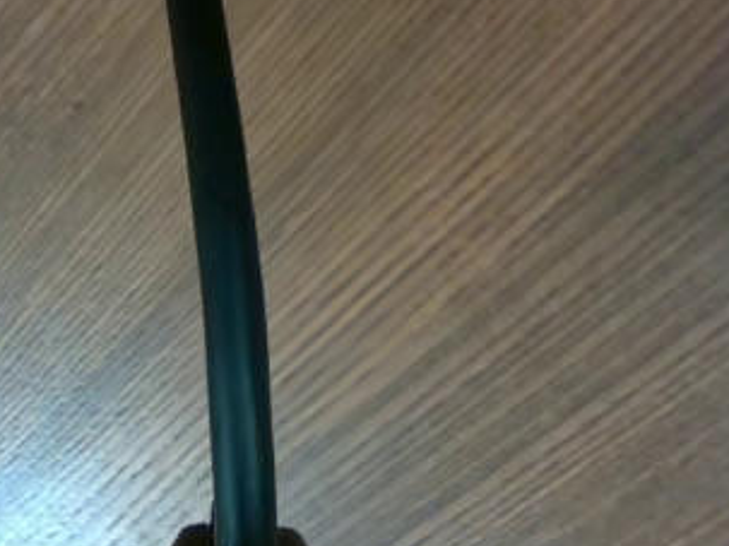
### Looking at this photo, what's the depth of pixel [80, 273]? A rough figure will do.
about 191 mm

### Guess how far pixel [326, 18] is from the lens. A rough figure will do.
about 175 mm

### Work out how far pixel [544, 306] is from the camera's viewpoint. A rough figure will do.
about 177 mm

